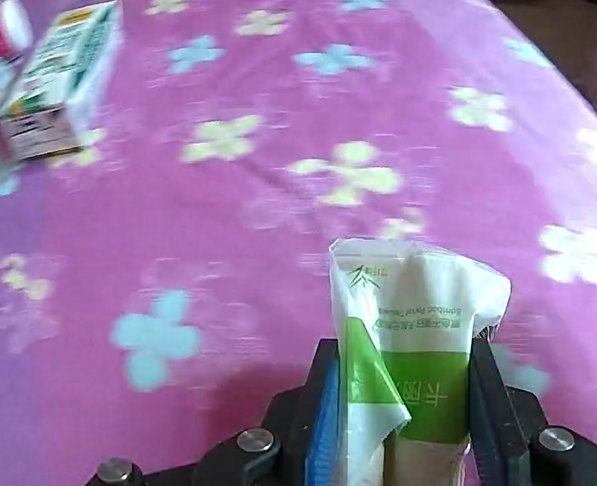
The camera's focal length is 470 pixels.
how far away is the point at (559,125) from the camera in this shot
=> 24.2 cm
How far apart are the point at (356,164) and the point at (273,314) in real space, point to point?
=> 8.8 cm
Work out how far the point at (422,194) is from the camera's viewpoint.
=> 21.4 cm
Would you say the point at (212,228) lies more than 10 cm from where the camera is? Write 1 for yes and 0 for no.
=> 1
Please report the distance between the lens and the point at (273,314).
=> 18.4 cm
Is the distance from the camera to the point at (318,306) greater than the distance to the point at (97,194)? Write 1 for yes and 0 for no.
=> 0
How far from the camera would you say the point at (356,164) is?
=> 22.7 cm
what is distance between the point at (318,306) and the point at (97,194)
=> 13.0 cm
